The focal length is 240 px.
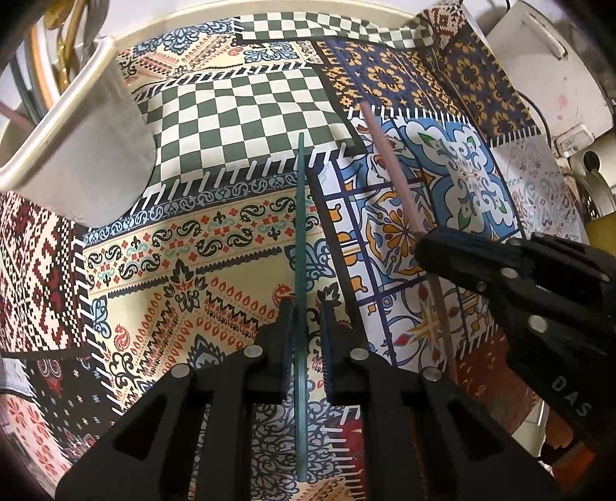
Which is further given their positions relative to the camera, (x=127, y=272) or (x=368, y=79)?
(x=368, y=79)

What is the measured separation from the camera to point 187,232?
0.124 meters

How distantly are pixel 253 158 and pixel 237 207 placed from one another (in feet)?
0.112

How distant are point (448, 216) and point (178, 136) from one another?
20.7cm

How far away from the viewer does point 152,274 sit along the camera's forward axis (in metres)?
0.115

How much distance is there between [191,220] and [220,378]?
0.307ft

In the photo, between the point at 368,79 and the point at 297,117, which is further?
the point at 368,79

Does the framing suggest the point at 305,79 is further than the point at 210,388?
Yes

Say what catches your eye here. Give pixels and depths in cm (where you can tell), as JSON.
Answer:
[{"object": "white appliance", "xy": [539, 58]}, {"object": "teal chopstick", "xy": [299, 231], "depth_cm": 13.0}, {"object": "patterned tablecloth", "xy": [239, 116], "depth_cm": 14.3}]

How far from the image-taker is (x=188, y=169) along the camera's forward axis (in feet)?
0.427

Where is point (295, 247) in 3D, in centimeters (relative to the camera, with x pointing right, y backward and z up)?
(-0.7, -13.3, 0.1)

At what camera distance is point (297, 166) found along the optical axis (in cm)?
14.3

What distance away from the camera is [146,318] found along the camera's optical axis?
0.360ft

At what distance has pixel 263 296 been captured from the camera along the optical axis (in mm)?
125

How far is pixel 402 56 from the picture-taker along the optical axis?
0.203 m

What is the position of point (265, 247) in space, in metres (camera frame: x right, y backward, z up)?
(-0.024, -0.131, 0.001)

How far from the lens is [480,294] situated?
0.256 ft

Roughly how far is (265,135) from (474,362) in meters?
0.234
